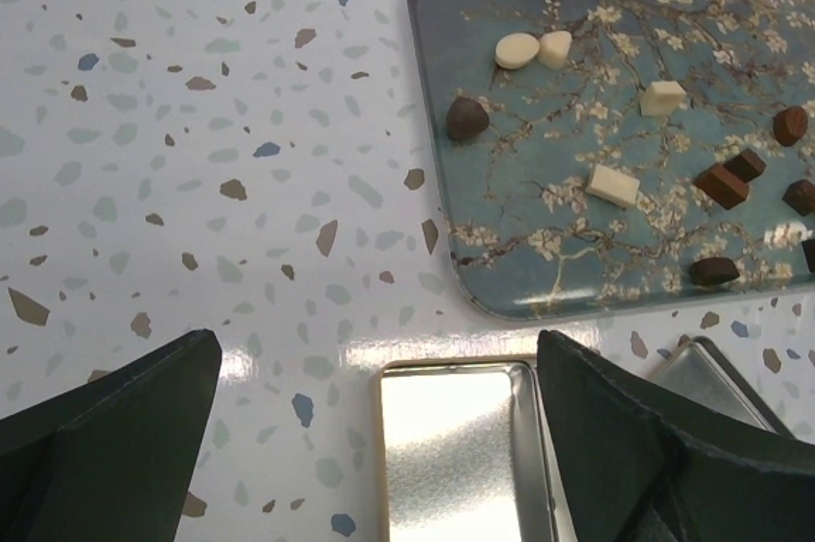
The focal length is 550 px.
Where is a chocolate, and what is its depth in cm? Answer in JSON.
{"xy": [718, 182], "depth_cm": 43.0}
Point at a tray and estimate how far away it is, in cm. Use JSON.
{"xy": [750, 37], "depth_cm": 50.6}
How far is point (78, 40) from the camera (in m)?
0.396
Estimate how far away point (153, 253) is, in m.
0.362
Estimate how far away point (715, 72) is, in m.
0.484
